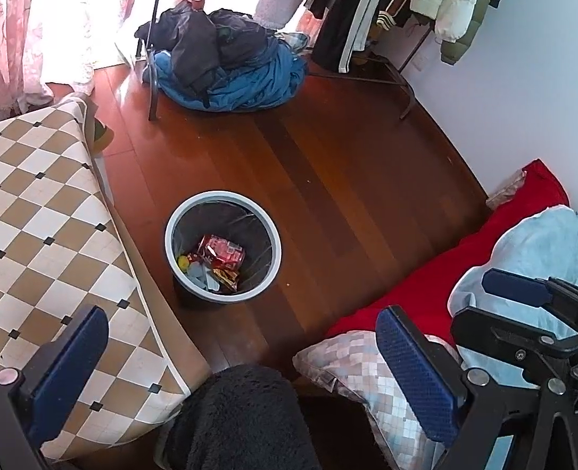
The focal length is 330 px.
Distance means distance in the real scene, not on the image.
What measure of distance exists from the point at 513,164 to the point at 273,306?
4.779 ft

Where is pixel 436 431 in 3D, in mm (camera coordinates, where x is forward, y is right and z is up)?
(73, 43, -55)

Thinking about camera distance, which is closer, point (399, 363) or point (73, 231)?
point (399, 363)

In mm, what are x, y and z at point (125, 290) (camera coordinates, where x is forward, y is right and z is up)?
(391, -214, -77)

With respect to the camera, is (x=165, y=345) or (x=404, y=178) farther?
(x=404, y=178)

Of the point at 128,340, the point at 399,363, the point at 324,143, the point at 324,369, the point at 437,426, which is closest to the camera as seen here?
the point at 437,426

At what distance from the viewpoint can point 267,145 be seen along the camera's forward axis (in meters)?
1.183

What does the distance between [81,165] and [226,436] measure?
44.4 cm

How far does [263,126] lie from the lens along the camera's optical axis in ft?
4.004

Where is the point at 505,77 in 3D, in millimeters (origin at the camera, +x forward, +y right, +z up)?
(1254, 1147, 752)

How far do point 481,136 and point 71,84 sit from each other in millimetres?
1970

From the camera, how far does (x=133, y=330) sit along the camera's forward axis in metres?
0.372

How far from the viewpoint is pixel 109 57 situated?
1.021m

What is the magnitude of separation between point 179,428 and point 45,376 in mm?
401

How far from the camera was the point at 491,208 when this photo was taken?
60.74 inches

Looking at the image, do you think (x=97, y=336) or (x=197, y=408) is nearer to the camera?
(x=97, y=336)

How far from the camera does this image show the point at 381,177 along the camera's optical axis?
4.458ft

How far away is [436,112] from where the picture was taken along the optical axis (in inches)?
65.93

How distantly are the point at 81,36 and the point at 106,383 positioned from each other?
1.035 m

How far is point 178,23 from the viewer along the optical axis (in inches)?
36.35

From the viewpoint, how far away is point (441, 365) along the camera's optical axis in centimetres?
8.2

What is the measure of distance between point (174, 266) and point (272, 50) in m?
0.858

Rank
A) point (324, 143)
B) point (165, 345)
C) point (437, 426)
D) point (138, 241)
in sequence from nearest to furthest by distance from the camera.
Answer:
point (437, 426)
point (165, 345)
point (138, 241)
point (324, 143)
